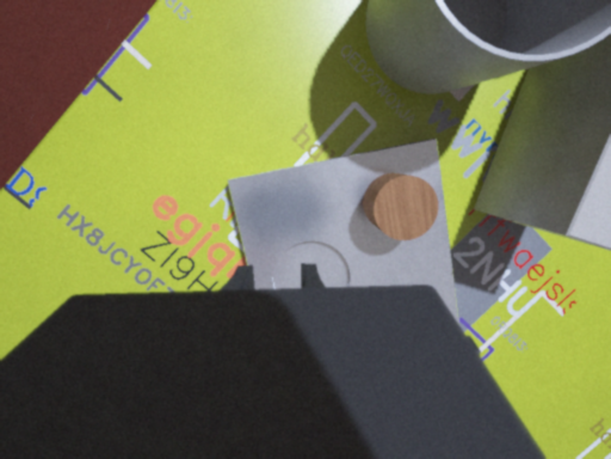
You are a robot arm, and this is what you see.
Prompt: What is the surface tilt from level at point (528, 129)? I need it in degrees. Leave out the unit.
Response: 90

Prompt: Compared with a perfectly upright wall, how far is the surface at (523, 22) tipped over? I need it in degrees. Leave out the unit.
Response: 3

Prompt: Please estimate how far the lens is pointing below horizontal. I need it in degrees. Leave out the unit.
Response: 79

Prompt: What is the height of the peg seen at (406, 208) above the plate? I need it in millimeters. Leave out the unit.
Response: 27

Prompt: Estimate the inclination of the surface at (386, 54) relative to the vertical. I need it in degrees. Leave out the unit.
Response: 3

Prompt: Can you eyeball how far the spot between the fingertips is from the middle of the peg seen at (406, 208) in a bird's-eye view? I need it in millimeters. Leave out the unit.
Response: 63

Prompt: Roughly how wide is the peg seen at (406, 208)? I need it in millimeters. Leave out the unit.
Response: 32

